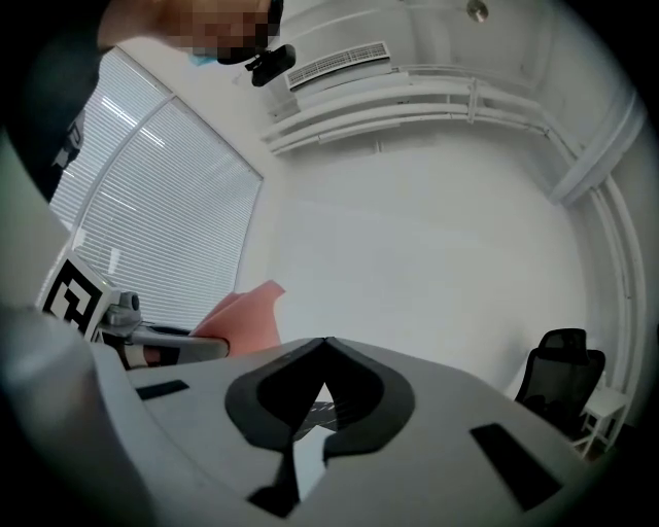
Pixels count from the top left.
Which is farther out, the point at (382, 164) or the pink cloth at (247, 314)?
point at (382, 164)
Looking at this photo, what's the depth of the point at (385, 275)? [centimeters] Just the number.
99.1
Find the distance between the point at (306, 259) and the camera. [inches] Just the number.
48.8
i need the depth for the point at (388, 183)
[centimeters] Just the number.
116.5
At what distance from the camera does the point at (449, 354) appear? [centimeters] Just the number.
71.5
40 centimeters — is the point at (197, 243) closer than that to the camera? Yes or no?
No.
